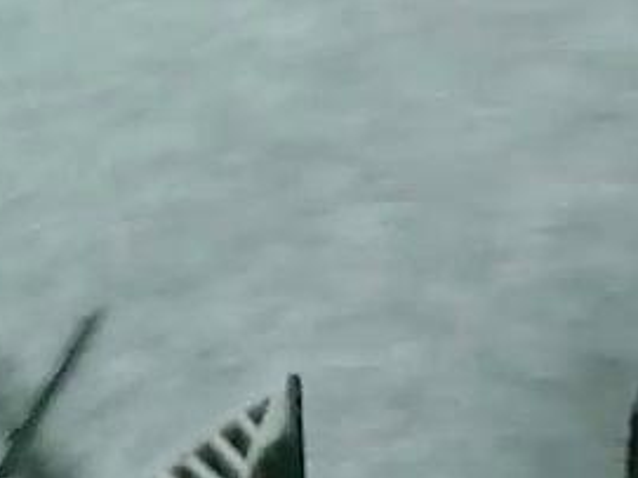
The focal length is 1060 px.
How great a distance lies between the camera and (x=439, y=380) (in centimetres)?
31.3

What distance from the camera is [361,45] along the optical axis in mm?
382

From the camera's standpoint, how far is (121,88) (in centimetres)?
39.0

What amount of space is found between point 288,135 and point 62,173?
0.079 metres

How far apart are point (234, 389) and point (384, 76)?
12.4cm

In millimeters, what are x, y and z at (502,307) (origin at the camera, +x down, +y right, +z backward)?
(21, 56, -321)

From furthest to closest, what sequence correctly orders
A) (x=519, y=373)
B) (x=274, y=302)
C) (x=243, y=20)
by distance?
(x=243, y=20) → (x=274, y=302) → (x=519, y=373)

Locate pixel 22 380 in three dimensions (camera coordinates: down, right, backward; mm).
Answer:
(44, -91, -339)

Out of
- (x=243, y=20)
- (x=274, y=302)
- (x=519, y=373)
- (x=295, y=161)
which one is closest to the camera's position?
(x=519, y=373)

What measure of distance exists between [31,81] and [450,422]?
20.4cm

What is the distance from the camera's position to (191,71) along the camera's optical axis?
0.388 meters

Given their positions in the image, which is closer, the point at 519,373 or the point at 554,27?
the point at 519,373

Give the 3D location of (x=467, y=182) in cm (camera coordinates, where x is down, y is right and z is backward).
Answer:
(-1.9, 4.9, -34.6)

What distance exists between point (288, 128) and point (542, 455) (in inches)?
5.66

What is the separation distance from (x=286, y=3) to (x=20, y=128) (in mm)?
106

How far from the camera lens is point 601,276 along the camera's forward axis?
321 millimetres

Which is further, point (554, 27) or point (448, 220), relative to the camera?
point (554, 27)

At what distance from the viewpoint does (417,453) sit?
303 millimetres

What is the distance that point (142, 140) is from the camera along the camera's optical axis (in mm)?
377

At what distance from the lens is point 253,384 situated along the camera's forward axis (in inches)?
12.71

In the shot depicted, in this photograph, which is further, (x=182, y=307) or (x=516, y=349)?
(x=182, y=307)

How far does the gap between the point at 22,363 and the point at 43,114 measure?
0.097 meters

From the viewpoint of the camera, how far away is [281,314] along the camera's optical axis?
0.333m
